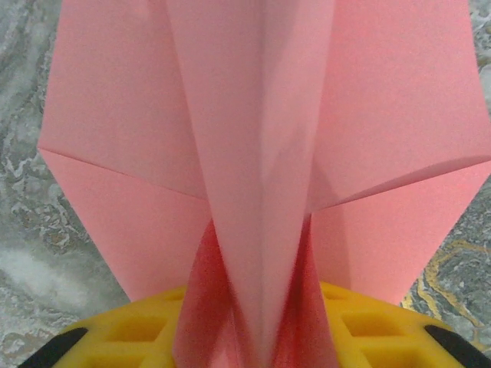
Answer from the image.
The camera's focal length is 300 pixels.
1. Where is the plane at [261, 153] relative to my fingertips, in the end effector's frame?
0.1 inches right, then 1.8 inches up, then 0.2 inches forward.
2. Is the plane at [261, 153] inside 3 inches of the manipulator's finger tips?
Yes.
